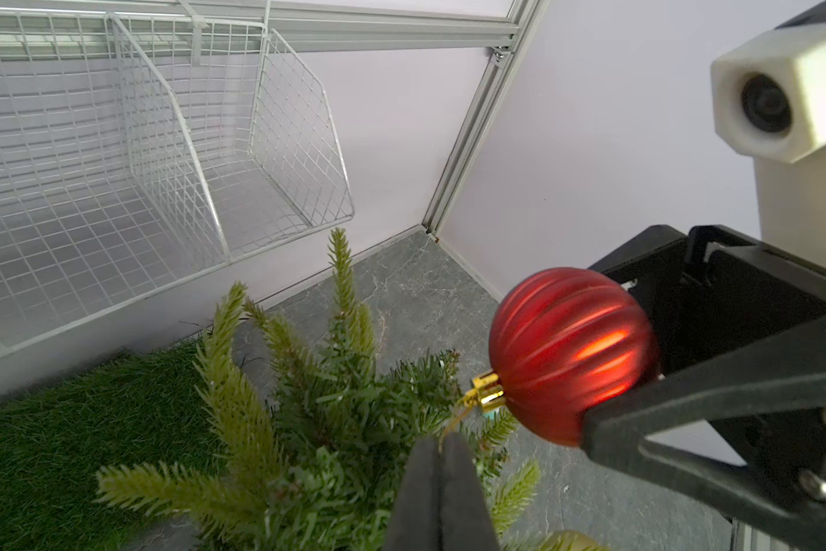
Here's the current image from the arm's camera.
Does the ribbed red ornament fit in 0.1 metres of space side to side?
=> Yes
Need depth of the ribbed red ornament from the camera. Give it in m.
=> 0.116 metres
